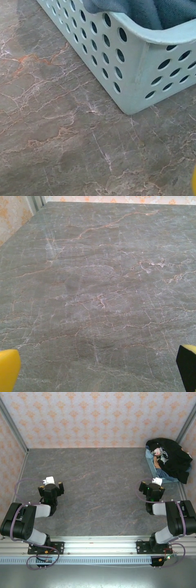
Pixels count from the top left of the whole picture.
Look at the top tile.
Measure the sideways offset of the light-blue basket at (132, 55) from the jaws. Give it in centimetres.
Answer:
3.1 right
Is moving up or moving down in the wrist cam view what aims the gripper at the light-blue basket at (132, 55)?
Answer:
up
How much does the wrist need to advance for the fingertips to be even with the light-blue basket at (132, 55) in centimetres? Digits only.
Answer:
5.1
